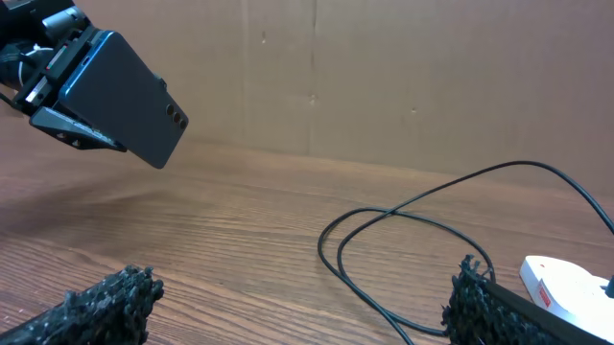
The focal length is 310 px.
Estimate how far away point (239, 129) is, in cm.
68.4
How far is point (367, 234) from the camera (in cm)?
42.0
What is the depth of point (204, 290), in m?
0.327
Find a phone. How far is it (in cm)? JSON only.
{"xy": [113, 94], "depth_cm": 27.2}
